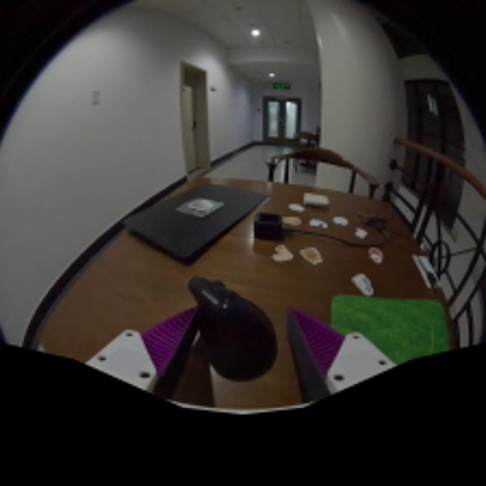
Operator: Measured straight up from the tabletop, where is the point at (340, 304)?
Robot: approx. 0.0 centimeters
